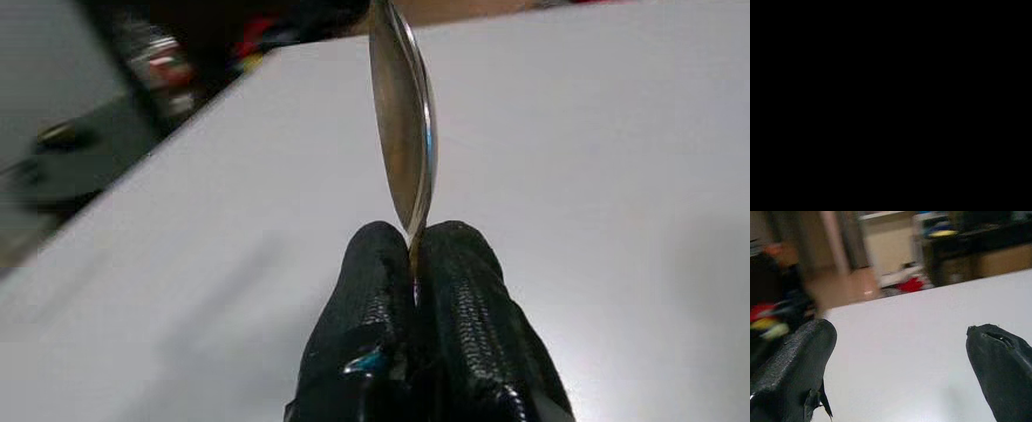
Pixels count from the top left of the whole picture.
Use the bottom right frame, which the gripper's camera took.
**How far is point (1010, 365) located from point (924, 389), in centimetres? Reply in plain English.**
As the crow flies, point (1010, 365) to point (924, 389) is 28.2 cm.

**what depth is point (801, 373) at
I need it in centimetres. Reply in plain English.**
In camera coordinates, point (801, 373) has a depth of 6.7 cm.

**depth from camera for point (820, 362)
I need it in centimetres. Reply in plain English.**
Point (820, 362) lies at roughly 8.0 cm from the camera.

**Say which is nearer to the lens: point (924, 389) or point (1018, 352). Reply in plain English.**
Weighing point (924, 389) against point (1018, 352) for camera distance, the nearer is point (1018, 352).

